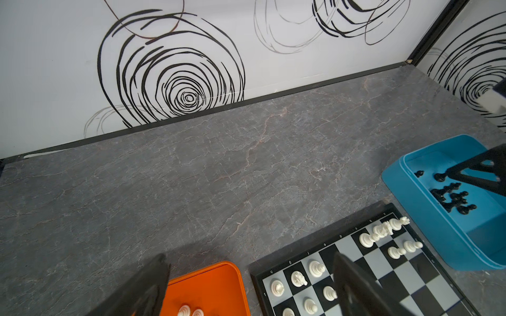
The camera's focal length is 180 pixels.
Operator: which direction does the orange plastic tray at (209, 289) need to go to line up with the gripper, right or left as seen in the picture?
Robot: right
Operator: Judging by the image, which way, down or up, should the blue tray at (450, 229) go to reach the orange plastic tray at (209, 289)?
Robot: down
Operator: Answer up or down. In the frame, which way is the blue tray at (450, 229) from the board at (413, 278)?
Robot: up
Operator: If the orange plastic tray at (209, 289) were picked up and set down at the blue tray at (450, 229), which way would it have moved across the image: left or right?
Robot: right
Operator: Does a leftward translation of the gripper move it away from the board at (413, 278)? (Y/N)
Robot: Y
